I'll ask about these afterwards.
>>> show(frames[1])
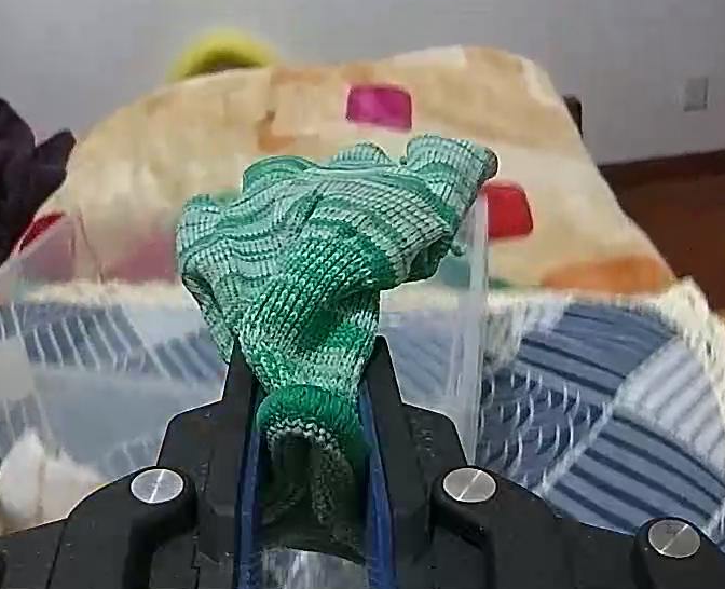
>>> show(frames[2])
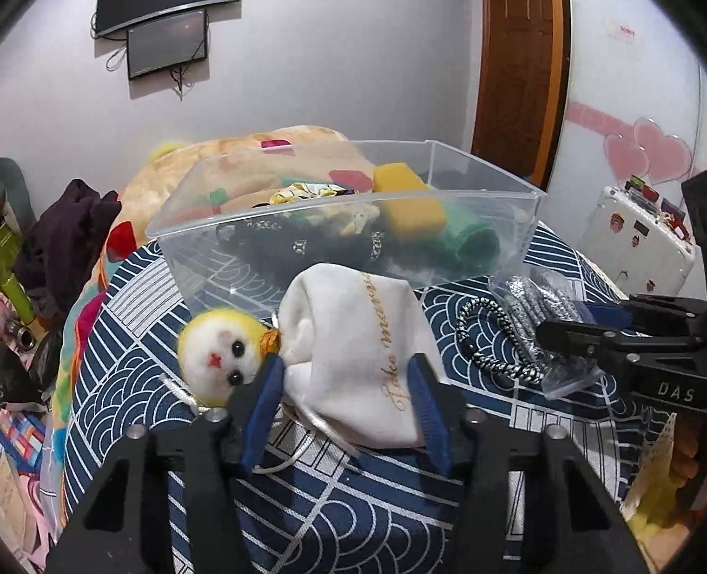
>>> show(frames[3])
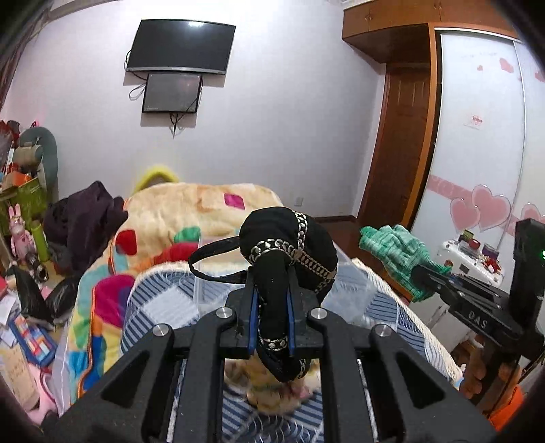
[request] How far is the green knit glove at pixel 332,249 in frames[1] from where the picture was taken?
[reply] Estimated at 11.9 cm.
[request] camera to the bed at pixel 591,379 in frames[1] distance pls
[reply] It's about 31.1 cm away.
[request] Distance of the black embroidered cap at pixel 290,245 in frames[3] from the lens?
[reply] 11.5 cm.
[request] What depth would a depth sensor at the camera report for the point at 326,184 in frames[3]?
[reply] 210.8 cm, roughly.
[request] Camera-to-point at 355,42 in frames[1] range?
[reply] Approximately 155.4 cm.
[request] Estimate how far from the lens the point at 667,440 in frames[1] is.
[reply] Roughly 26.6 cm.
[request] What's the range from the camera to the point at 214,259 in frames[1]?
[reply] About 13.0 cm from the camera.
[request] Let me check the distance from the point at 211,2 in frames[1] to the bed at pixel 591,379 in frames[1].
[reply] roughly 146.7 cm
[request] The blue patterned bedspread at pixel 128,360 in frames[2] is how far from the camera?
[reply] Depth: 13.3 cm.
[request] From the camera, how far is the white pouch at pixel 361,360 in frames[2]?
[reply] About 10.5 cm.
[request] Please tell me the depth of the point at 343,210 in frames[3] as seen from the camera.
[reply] I'd estimate 240.3 cm.
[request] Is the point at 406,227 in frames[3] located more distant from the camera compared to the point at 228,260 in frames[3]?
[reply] Yes.
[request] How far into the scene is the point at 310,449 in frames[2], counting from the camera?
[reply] That's 11.1 cm.
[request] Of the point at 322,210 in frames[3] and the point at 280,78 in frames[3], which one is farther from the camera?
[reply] The point at 322,210 in frames[3] is the more distant one.
